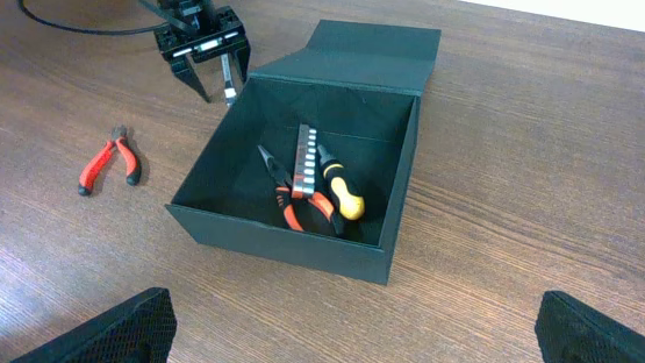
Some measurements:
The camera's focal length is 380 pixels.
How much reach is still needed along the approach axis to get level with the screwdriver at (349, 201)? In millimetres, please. Around 266 mm forward.
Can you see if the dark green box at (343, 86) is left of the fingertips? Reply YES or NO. YES
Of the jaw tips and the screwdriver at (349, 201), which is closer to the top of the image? The screwdriver at (349, 201) is nearer the top of the image than the jaw tips.
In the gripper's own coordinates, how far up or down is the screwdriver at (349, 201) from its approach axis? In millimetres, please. Move the gripper 118 mm down.
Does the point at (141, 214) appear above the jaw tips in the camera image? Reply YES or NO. YES.
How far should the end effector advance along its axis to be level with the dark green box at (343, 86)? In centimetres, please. It's 34.2 cm.
